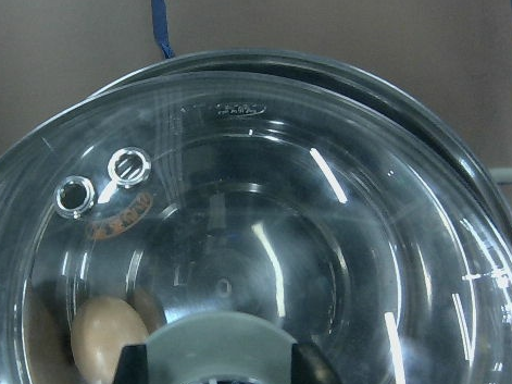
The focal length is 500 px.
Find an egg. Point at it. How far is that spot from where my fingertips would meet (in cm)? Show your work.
Where the fingertips would meet: pixel (219, 375), depth: about 16.0 cm
Egg: pixel (108, 324), depth: about 26.8 cm
Forward = object depth - fingertip depth = 26.8 - 16.0 = 10.8 cm
Right of the fingertips: about -5.2 cm
Down from the fingertips: about 1.4 cm
Total distance = sqrt(forward^2 + right^2 + down^2) = sqrt(10.8^2 + (-5.2)^2 + 1.4^2) = 12.1 cm
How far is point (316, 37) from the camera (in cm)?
34.3
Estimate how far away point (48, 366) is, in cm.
24.0
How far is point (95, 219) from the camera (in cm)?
25.3
